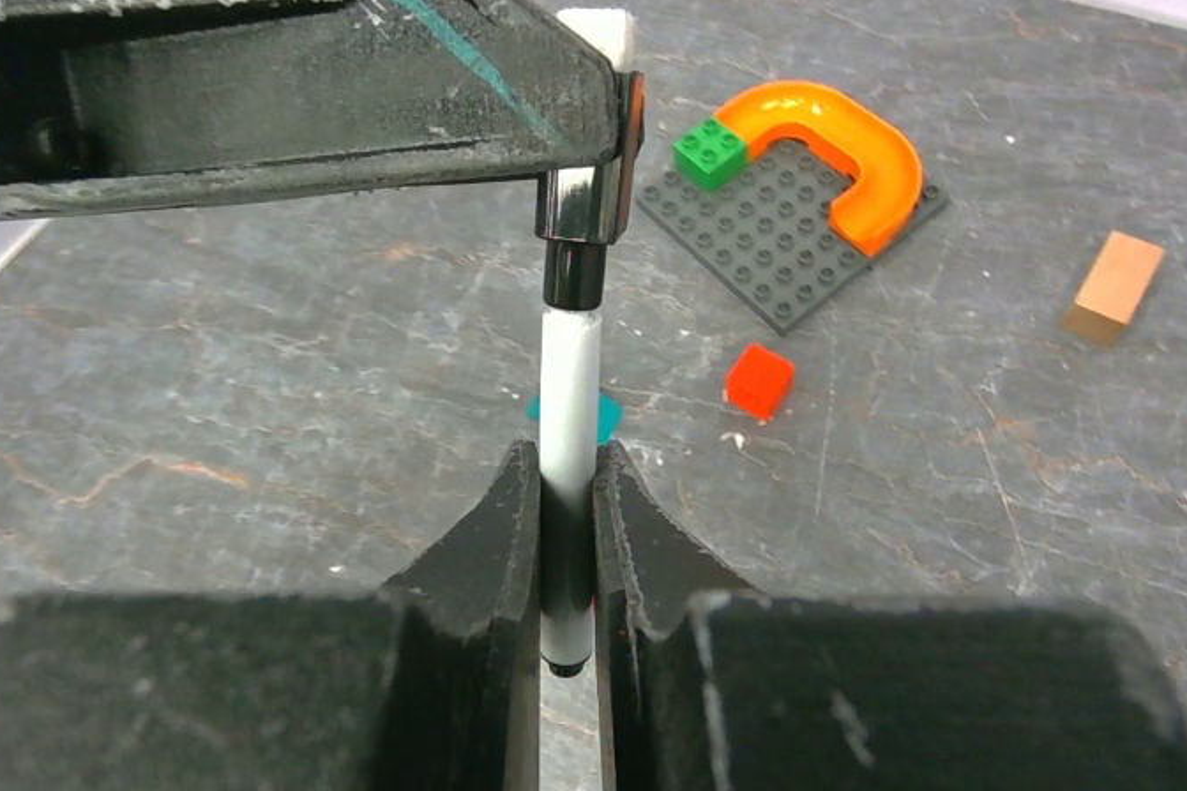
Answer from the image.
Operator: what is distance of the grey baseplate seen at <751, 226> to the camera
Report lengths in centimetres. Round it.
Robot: The camera is 44 centimetres from the grey baseplate seen at <751, 226>.
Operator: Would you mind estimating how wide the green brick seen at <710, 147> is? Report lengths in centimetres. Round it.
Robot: Roughly 4 centimetres.
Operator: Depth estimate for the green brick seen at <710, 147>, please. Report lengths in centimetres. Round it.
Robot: About 44 centimetres.
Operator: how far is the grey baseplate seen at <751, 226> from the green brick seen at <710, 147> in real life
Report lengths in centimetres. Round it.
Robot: That's roughly 5 centimetres.
